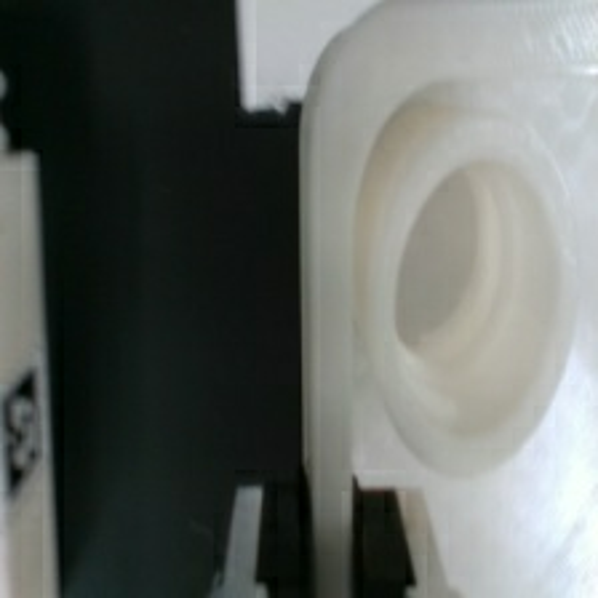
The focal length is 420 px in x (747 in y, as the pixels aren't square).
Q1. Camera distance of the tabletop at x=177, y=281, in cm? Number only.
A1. 15.6

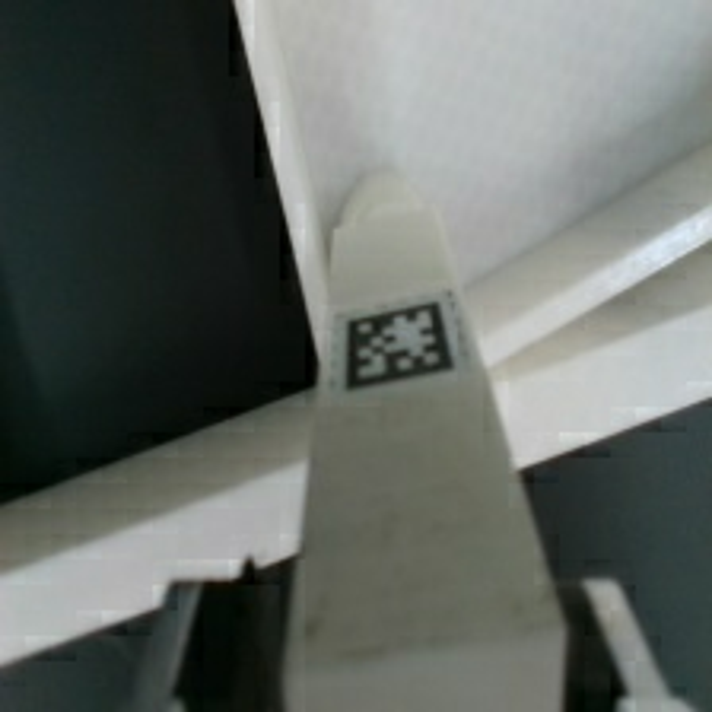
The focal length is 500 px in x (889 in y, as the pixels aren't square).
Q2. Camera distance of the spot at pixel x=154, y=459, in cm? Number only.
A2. 19.4

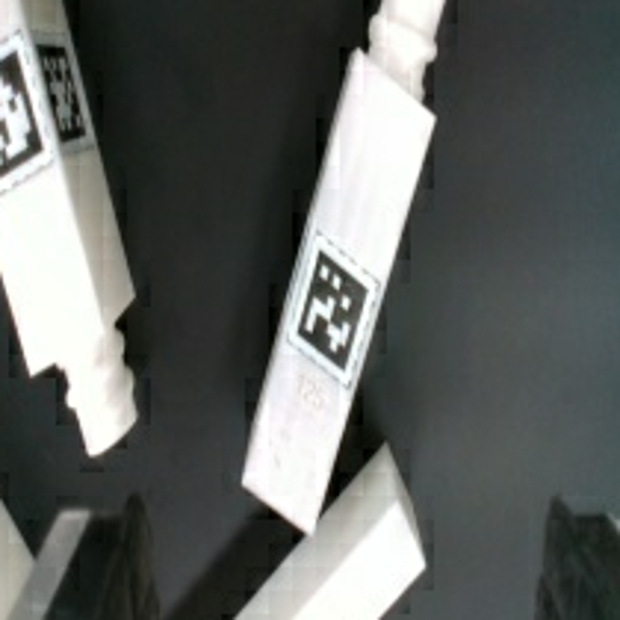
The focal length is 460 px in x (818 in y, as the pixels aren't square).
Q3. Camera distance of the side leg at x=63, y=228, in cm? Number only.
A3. 16.7

